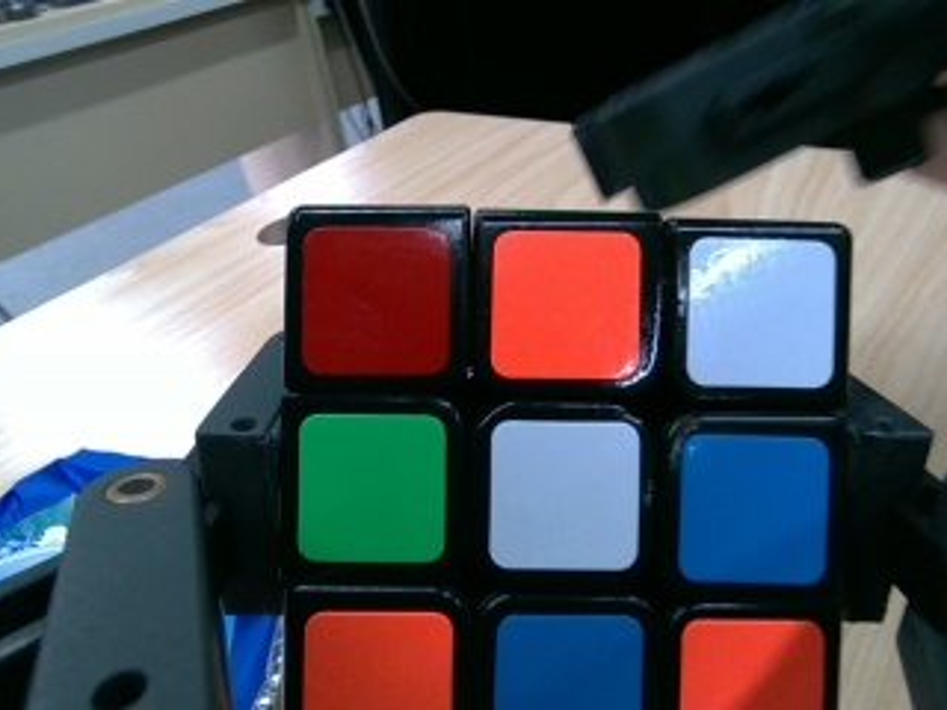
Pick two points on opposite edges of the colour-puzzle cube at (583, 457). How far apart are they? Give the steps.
Actual size: about 6.4 cm
Endpoints: (273, 457), (847, 457)
Size in pixels = 847 - 273 = 574 px
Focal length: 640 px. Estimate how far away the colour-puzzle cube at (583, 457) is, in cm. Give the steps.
Distance from the camera = focal length * actual size / size in pixels = 640 * 6.4 / 574 = 7.1 cm
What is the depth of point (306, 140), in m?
1.848
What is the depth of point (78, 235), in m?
1.680
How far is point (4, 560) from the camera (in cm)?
19.9
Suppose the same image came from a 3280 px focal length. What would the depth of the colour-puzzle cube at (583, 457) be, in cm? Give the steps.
Distance from the camera = focal length * actual size / size in pixels = 3280 * 6.4 / 574 = 36.6 cm
